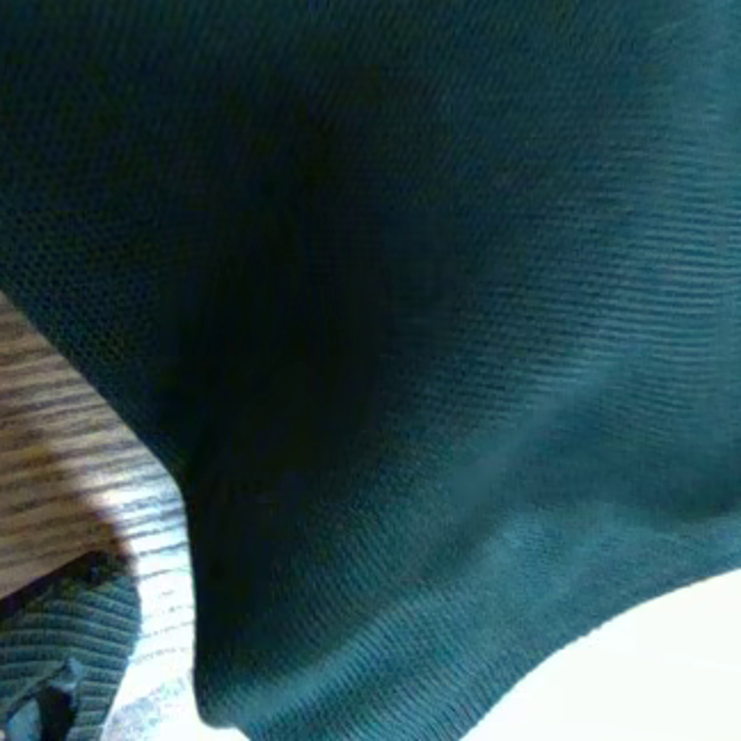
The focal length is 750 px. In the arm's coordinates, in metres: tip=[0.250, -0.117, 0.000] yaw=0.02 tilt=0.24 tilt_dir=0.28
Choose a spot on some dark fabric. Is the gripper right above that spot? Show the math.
Dark fabric: pixel (586, 248)
Spot straight below the gripper: (447, 594)
Error right in the image ≈ 0.017 m
Error up in the image ≈ 0.044 m
Image right, in the arm's axes = (cos(yaw), sin(yaw)) = (cos(0.02), sin(0.02)) = (1.000, 0.020)
Image up, in the arm's axes = (-sin(yaw), cos(yaw)) = (-0.020, 1.000)
Move = error right × image right + error up × image up = 0.017 × (1.000, 0.020) + 0.044 × (-0.020, 1.000) = (0.016, 0.044) m
Target = tip + move = (0.250, -0.117) + (0.016, 0.044) = (0.266, -0.073) m
Length of the move = √(0.016² + 0.044²) = 0.047 m
Lined up (within 0.02 m)? 0.047 ≥ 0.02, so no
